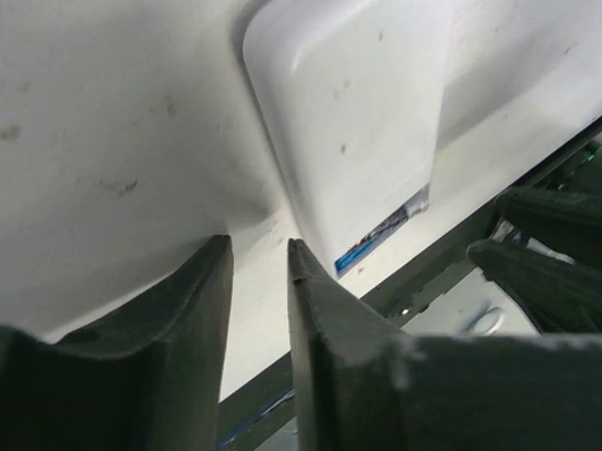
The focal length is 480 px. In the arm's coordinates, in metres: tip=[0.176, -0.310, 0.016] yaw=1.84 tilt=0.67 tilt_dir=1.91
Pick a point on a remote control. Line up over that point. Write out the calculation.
Remote control: pixel (353, 85)
Where the gripper would land: (243, 228)
Error right in the picture ≈ 0.020 m
Error up in the picture ≈ 0.058 m
Picture right, in the arm's axes = (cos(yaw), sin(yaw)) = (cos(1.84), sin(1.84)) = (-0.266, 0.964)
Picture up, in the arm's axes = (-sin(yaw), cos(yaw)) = (-0.964, -0.266)
Move = error right · picture right + error up · picture up = 0.020 · (-0.266, 0.964) + 0.058 · (-0.964, -0.266) = (-0.061, 0.004) m
Target = tip + move = (0.176, -0.310) + (-0.061, 0.004) = (0.115, -0.306) m
Distance to move = √((-0.061)² + 0.004²) = 0.061 m
Lined up before moving (within 0.02 m)? 0.061 ≥ 0.02, so no
